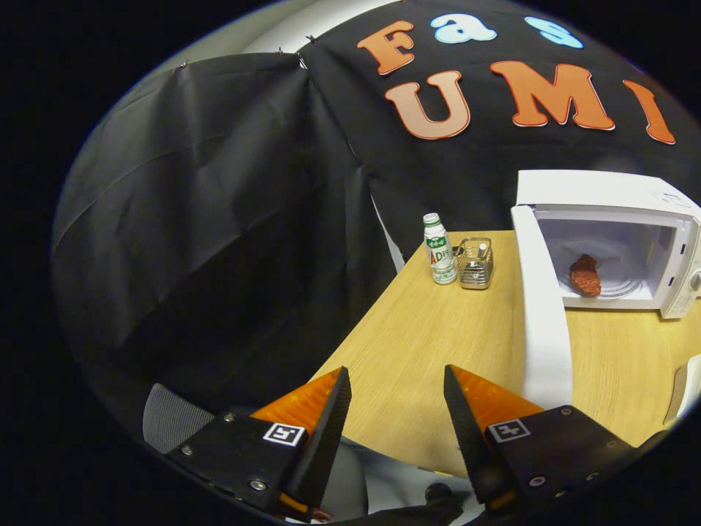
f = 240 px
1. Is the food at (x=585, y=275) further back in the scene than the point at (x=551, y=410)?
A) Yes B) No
A
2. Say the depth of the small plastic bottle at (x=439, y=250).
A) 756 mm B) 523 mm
B
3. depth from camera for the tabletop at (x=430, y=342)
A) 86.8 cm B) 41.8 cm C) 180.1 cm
B
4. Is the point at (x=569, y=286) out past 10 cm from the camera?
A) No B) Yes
B
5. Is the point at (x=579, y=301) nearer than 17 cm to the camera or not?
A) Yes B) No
B
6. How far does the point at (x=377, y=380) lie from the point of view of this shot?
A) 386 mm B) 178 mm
A
